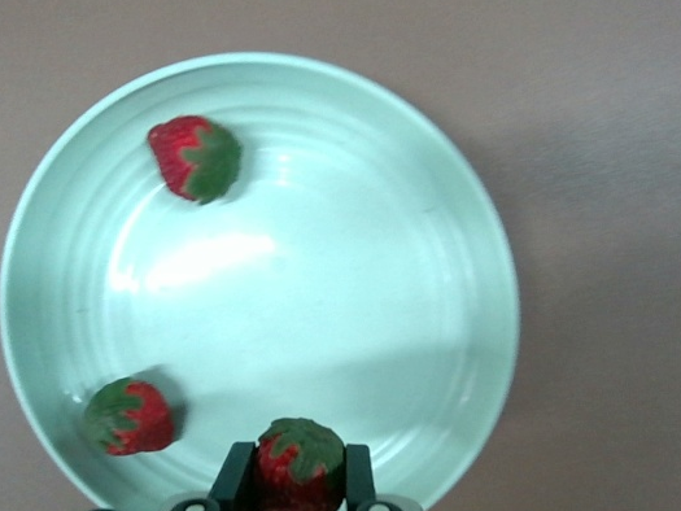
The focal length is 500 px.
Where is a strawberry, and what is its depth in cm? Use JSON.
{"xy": [195, 152], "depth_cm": 17.8}
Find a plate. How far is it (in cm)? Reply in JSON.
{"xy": [340, 295], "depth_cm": 20.9}
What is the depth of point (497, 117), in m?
0.20
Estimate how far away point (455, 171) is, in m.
0.18
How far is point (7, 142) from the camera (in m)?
0.21
